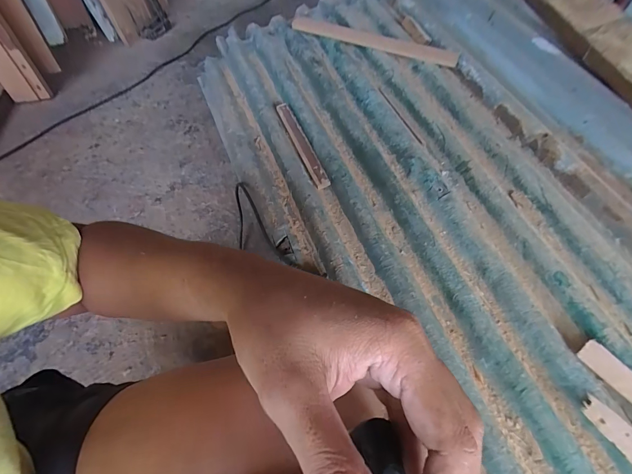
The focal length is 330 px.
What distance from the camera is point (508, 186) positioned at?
2.206ft

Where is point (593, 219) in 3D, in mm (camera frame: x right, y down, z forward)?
(527, -33, 624)

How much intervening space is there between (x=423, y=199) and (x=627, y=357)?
15.88 inches

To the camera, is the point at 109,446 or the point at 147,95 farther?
the point at 147,95

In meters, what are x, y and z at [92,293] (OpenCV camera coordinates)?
(-0.201, 0.050, 0.295)

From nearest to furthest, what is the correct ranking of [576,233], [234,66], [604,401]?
[604,401]
[576,233]
[234,66]

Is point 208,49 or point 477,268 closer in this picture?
point 477,268

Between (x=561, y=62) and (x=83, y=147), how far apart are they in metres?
1.395

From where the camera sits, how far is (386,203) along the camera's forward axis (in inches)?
26.63

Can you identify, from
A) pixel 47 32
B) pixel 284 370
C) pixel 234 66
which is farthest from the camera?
pixel 47 32

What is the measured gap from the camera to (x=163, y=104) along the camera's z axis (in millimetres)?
1228

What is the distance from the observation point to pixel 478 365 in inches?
20.93

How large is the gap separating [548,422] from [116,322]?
868mm

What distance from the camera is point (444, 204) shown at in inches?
25.72

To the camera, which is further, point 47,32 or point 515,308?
point 47,32

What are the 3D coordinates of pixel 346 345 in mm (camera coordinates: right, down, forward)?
(13, 46, 141)

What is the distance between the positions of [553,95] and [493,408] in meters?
0.692

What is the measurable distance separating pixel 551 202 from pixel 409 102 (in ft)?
1.232

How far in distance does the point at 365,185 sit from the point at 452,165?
192 millimetres

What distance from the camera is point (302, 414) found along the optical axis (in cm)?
12.5

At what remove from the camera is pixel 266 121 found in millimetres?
809

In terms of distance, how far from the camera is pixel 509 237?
62.5 cm

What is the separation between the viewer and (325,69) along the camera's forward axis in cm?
85.5
